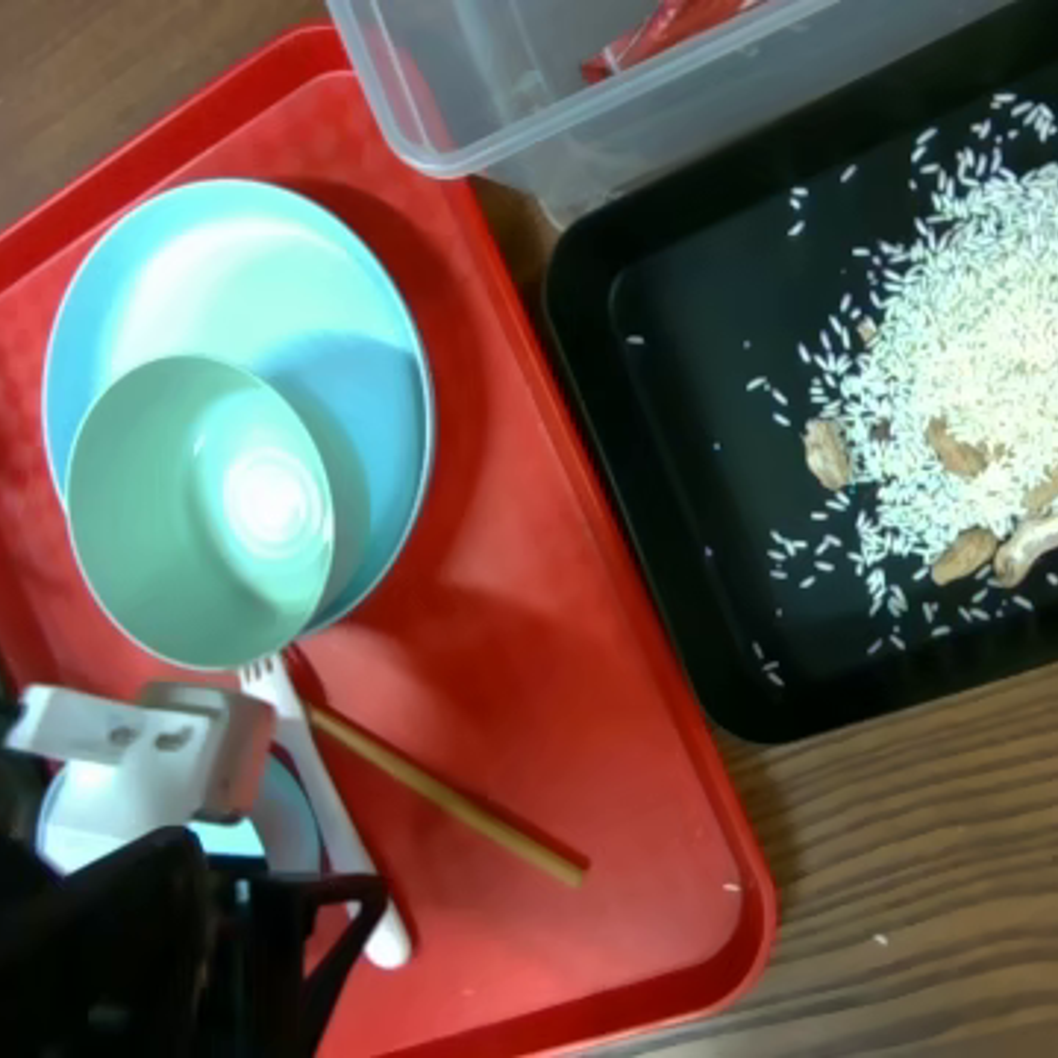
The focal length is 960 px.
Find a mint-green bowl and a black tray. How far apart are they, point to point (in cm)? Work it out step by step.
Mint-green bowl: at (201, 524), depth ≈ 40.4 cm
Black tray: at (680, 274), depth ≈ 34.5 cm
Offset across the image ≈ 22.2 cm
Depth offset = 40.4 - 34.5 = 5.9 cm
Total distance = sqrt(offset across the image^2 + depth offset^2) = sqrt(22.2^2 + 5.9^2) = 23.0 cm
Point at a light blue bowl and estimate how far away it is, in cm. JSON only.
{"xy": [227, 277], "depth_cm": 38.9}
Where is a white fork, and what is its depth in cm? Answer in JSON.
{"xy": [318, 783], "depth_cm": 40.4}
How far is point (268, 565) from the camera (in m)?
0.399
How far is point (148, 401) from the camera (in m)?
0.368
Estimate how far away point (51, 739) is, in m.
0.287
